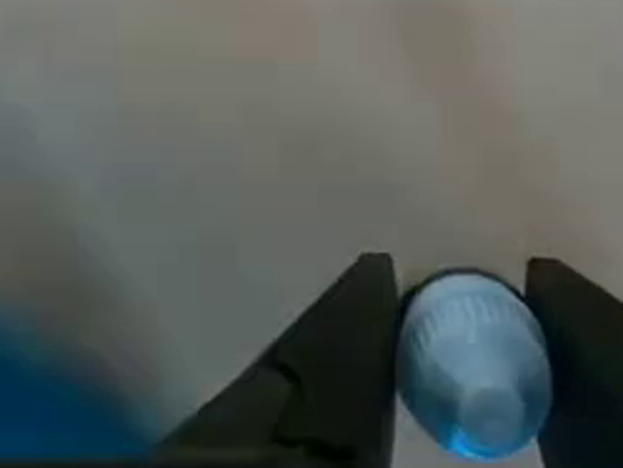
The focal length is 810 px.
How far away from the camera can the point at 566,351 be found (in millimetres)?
86

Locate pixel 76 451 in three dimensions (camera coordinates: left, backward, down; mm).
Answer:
(52, -192, 48)

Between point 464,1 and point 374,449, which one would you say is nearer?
point 374,449

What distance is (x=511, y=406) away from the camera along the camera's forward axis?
8.3cm

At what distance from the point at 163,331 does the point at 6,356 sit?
0.041 meters

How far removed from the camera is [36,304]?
19.0 centimetres

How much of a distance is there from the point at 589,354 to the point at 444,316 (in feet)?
0.051

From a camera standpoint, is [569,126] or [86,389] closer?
[569,126]

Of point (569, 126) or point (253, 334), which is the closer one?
point (569, 126)

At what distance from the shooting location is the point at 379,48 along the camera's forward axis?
0.151 m

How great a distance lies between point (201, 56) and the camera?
164 mm

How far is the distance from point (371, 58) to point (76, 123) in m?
0.066

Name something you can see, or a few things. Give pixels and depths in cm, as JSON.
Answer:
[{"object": "tiny whitish dropper bottle", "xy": [474, 364], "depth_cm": 8.3}]

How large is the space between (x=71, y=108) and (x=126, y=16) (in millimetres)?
24

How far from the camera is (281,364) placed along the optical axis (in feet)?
0.251

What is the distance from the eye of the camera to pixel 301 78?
0.158 m

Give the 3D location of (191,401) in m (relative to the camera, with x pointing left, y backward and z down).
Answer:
(0.025, -0.182, 0.036)

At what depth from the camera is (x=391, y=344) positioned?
85mm
